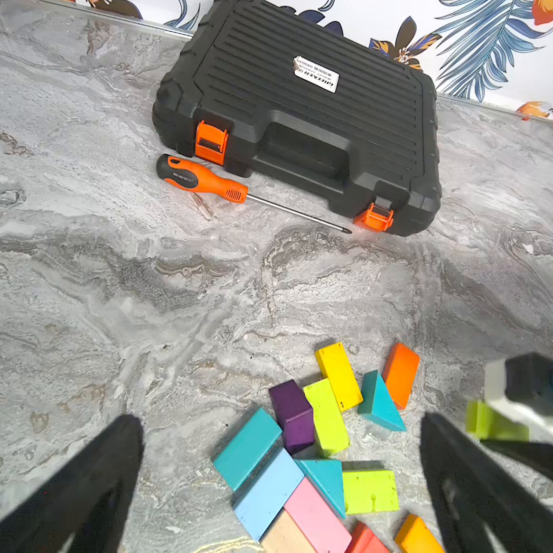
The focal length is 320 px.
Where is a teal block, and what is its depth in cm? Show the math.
Location: (253, 441)
Edges: (233, 437), (260, 460)
Size in pixels = sqrt((260 - 233)**2 + (460 - 437)**2) = 35 px
Physical size ~ 3.0 cm
Distance = focal length * physical size / size in pixels = 320 * 3.0 / 35 = 27.4 cm
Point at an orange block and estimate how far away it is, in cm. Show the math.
Location: (401, 366)
Edges: (392, 399), (407, 347)
Size in pixels = sqrt((407 - 392)**2 + (399 - 347)**2) = 54 px
Physical size ~ 5.8 cm
Distance = focal length * physical size / size in pixels = 320 * 5.8 / 54 = 34.4 cm
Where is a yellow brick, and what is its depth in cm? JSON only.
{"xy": [335, 368], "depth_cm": 33.9}
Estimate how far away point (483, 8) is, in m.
0.560
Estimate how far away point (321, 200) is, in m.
0.450
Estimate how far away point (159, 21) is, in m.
0.546
